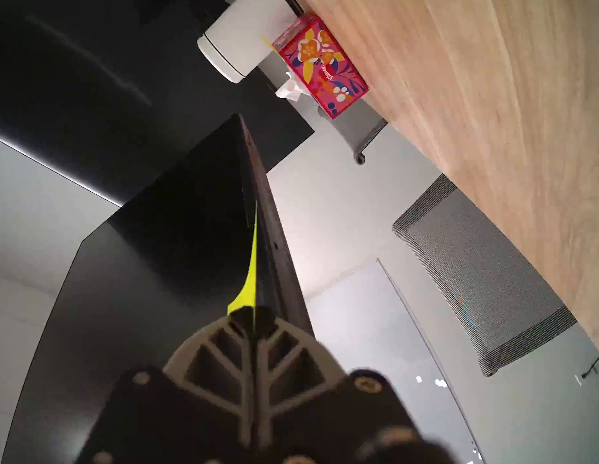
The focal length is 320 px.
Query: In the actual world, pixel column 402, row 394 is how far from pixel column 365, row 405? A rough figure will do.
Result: 2.57 m
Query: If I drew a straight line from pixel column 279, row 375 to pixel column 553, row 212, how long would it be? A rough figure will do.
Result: 0.37 m
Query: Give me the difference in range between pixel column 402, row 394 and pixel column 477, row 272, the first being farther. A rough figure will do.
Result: 1.53 m
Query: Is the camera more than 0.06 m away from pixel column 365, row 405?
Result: yes
